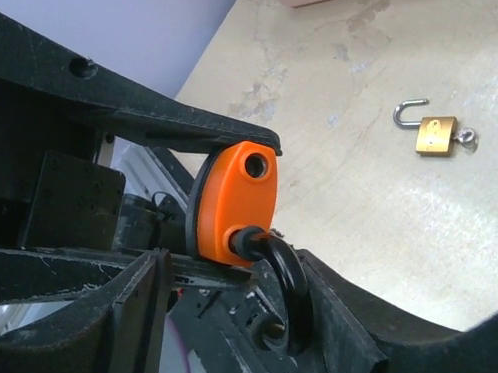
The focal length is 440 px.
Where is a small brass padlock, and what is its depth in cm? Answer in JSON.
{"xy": [436, 126], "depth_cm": 41.0}
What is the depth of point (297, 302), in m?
0.111
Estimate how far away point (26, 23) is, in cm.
64.0
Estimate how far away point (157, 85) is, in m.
0.791
